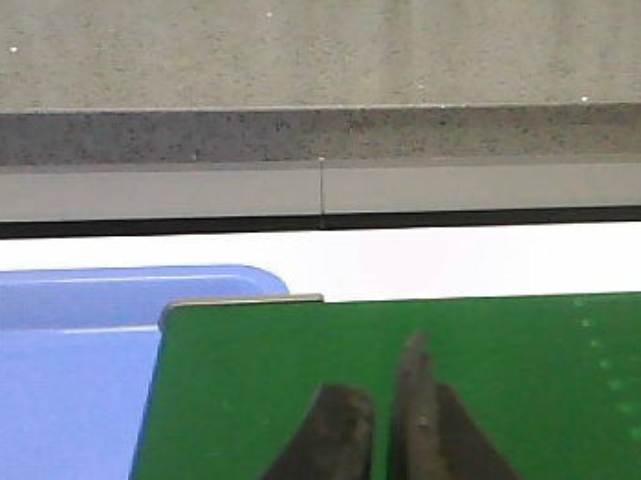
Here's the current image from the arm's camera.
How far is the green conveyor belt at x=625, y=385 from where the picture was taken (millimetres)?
384 mm
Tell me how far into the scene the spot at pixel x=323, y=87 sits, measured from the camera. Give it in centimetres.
61.4 cm
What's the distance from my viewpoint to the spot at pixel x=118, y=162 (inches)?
24.0 in
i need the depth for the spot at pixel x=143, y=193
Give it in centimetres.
63.2 cm
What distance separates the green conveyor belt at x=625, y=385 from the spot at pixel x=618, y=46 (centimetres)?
35.8 cm
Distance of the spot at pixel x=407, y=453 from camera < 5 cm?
no
